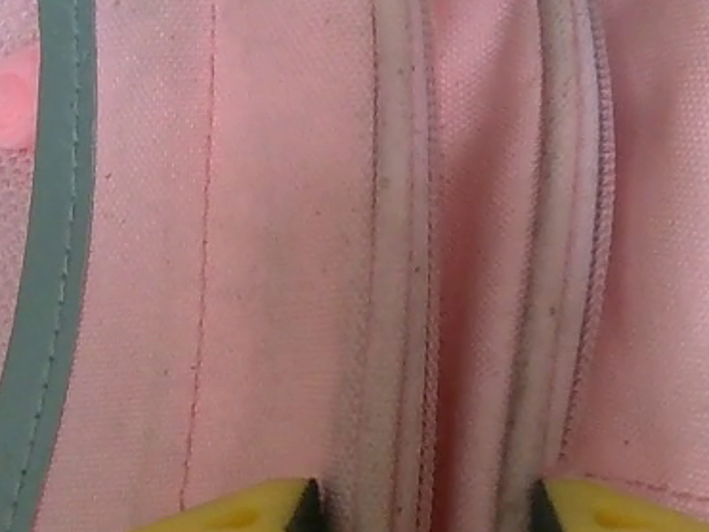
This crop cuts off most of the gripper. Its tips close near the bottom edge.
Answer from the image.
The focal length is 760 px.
Input: need the TCP aimed at the student bag @ (x=285, y=159), camera frame up or down?
Output: Up
Input: to get to the grey reflective strip @ (x=64, y=159), which way does the gripper go and how far on each axis
In m, please.
Output: Left by 0.053 m, up by 0.034 m and forward by 0.035 m
Input: What side-to-side motion aligns the claw with the student bag @ (x=285, y=159) (m)?
Output: Left by 0.019 m
Input: How far is the student bag @ (x=285, y=159) in front of your fingers, counting only the gripper's forward direction (m)?
Output: 0.030 m
